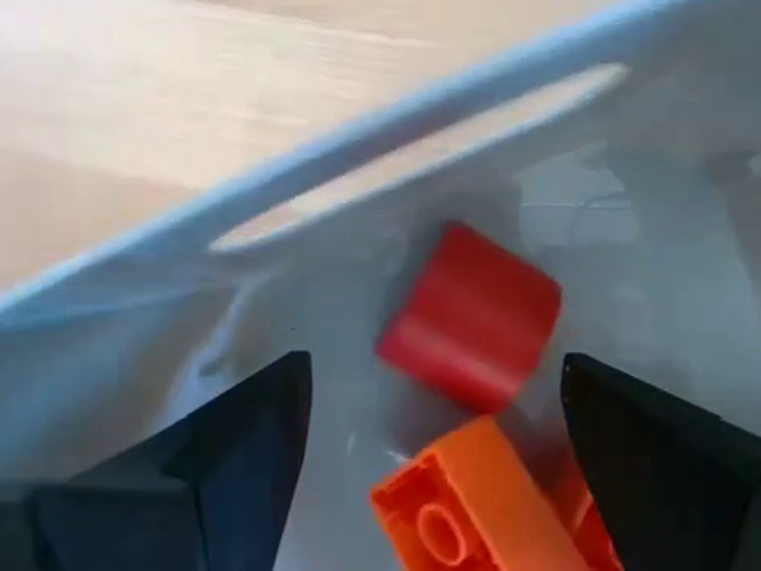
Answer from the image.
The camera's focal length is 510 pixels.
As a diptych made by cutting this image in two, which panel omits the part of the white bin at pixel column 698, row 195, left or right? left
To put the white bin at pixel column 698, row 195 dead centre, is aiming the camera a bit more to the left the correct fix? no
